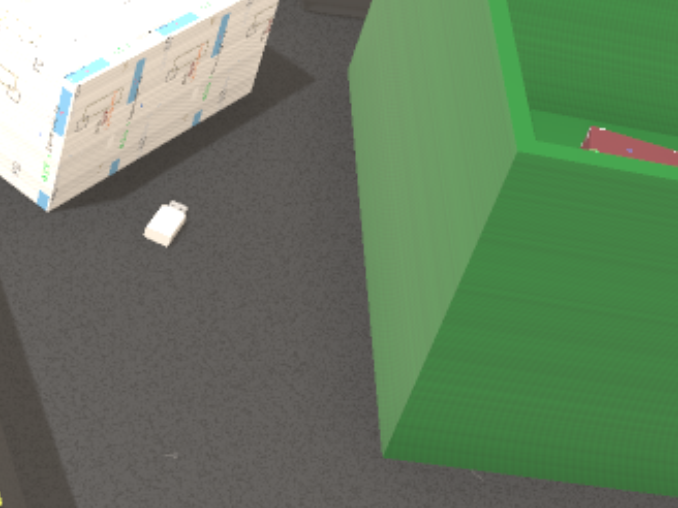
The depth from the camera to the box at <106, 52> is 0.758 m.
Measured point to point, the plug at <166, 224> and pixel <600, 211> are 0.226 m apart.
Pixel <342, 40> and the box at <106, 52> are 0.210 m apart.
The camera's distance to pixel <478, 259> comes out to 0.659 m.
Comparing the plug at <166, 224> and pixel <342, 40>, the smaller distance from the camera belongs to the plug at <166, 224>.
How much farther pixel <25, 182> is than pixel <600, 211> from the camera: 0.140 m.
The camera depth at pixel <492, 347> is 0.693 m.
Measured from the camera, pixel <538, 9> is 0.892 m away.
